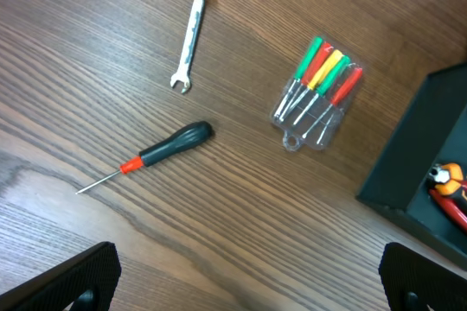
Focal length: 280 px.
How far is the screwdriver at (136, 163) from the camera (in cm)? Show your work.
True size ≈ 15.0 cm
Edges: (77, 193), (211, 126)
Size in pixels = √((211 - 77)² + (193 - 126)²) = 150 px
Depth = focal length · true size / size in pixels = 280 · 15.0 / 150 = 28.0 cm
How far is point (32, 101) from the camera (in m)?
0.271
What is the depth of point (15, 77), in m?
0.267
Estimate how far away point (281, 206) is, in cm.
31.8
